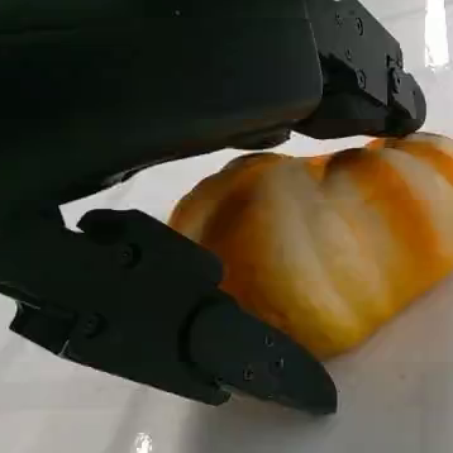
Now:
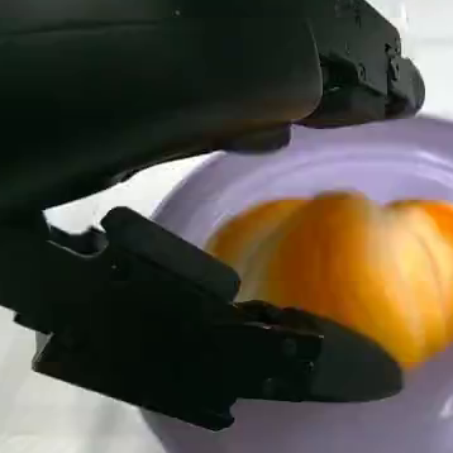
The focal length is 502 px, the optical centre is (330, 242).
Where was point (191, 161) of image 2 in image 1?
out of view
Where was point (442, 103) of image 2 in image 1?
out of view
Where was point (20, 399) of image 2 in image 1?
out of view
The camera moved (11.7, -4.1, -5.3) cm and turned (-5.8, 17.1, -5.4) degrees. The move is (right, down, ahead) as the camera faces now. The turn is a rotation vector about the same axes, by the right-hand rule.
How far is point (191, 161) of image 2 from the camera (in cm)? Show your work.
Match in image 1: out of view, so can't triangulate
Estimated depth ≈ 28.2 cm
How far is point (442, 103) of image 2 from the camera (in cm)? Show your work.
Match in image 1: out of view, so can't triangulate
Estimated depth ≈ 30.7 cm
